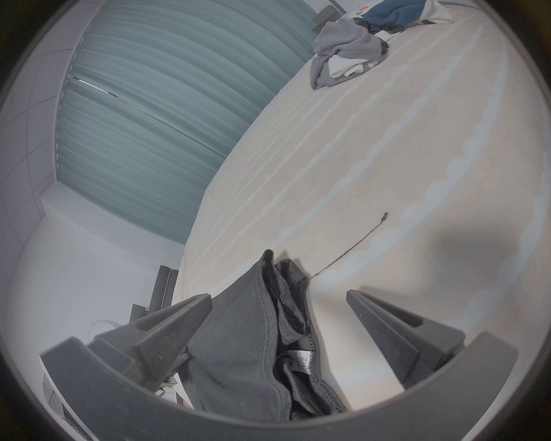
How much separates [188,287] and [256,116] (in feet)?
4.600

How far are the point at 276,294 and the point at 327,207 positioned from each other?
0.353ft

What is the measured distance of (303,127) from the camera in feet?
0.909

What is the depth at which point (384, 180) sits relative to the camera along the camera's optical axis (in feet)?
0.367

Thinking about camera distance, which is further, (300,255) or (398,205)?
(300,255)

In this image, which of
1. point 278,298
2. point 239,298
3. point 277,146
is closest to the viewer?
point 278,298

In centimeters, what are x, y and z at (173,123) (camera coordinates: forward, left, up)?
(107.4, 96.2, 91.8)

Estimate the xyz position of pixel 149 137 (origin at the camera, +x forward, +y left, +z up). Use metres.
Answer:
(1.086, 1.262, 0.838)

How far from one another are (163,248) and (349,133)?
2576 millimetres

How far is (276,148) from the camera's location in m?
0.340

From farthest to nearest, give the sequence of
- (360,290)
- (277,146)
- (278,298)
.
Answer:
(277,146) → (278,298) → (360,290)

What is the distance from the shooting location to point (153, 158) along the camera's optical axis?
1.237 m

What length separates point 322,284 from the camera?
122 mm

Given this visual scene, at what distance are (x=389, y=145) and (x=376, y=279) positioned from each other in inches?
5.02

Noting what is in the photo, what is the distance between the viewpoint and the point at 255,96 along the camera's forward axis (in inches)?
41.85

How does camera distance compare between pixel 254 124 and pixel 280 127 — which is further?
pixel 254 124

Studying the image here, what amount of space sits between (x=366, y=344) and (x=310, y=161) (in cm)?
22.0

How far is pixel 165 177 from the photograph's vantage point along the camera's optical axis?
4.644 ft

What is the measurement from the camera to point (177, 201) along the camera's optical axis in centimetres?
166.1

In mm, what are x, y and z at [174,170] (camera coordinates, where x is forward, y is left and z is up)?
(1391, 1104, 554)

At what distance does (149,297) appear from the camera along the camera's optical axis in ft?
5.166

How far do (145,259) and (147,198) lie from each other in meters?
0.853

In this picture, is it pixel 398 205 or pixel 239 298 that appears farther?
pixel 239 298
